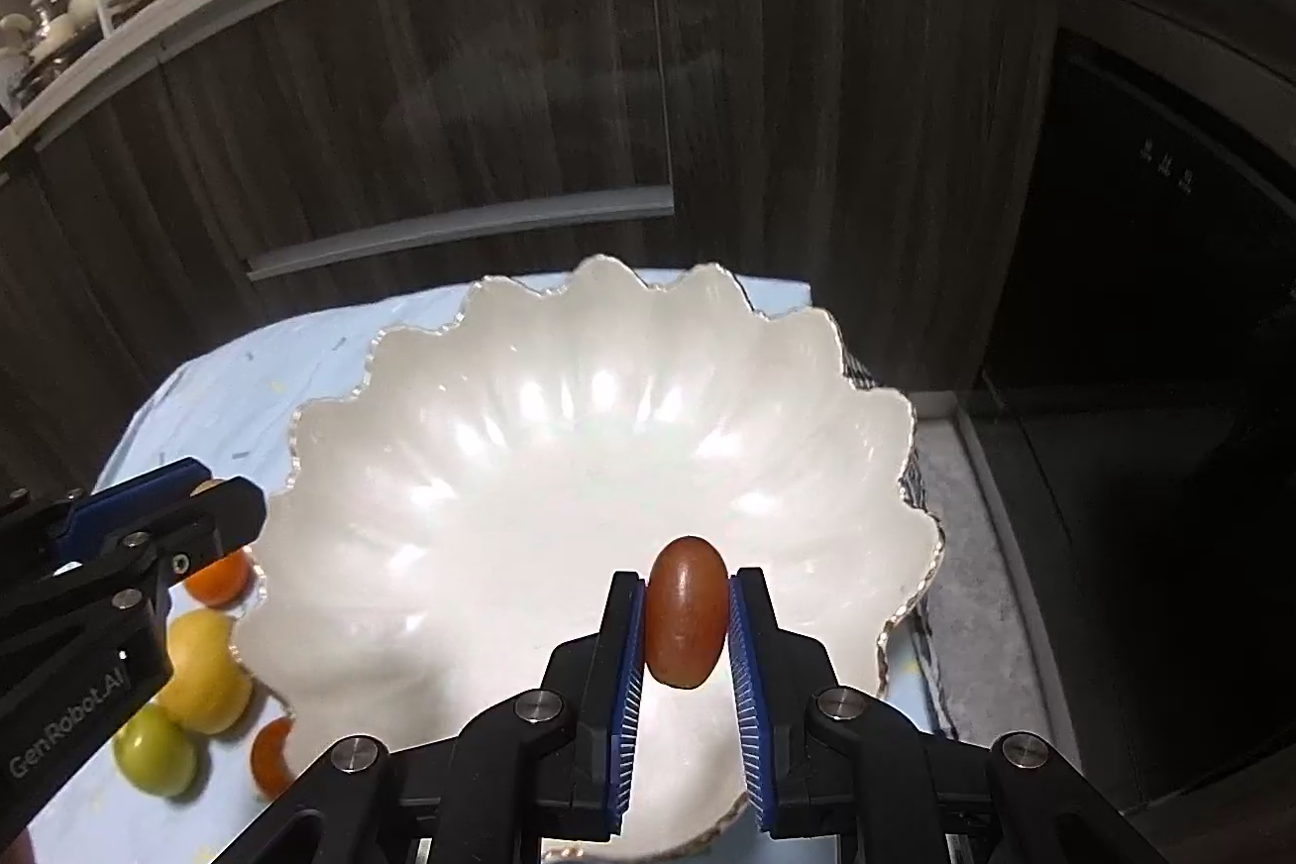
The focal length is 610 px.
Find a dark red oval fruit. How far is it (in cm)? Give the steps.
Pixel: (684, 605)
Endpoints: (687, 536), (687, 688)
Span in pixels = 688 - 536 = 152 px
Actual span ≈ 3.0 cm
Depth = focal length × actual span / span in pixels = 610 × 3.0 / 152 = 12.0 cm
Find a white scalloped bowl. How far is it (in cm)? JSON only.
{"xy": [518, 454], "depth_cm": 31.6}
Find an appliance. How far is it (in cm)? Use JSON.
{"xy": [1201, 530], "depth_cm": 35.8}
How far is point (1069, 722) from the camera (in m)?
0.55
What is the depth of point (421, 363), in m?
0.31
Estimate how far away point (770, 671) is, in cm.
8.4
